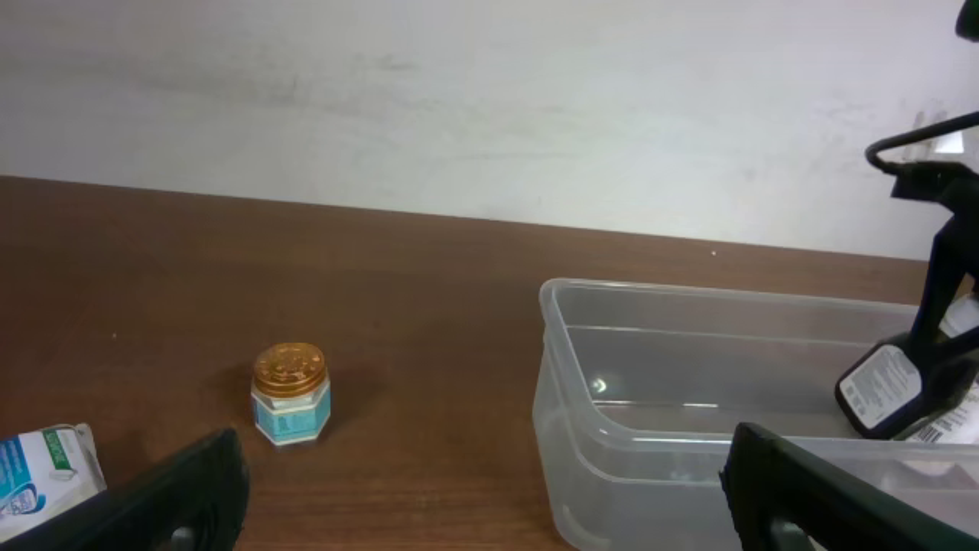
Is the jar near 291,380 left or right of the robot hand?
left
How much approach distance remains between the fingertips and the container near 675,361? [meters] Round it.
about 0.22 meters
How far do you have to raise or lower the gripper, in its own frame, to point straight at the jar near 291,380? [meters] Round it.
down by 0.10 meters
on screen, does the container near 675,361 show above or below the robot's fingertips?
above
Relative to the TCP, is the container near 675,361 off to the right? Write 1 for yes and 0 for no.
1
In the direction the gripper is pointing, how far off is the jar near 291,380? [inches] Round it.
about 6 inches
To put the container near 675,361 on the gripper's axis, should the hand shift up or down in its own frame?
down
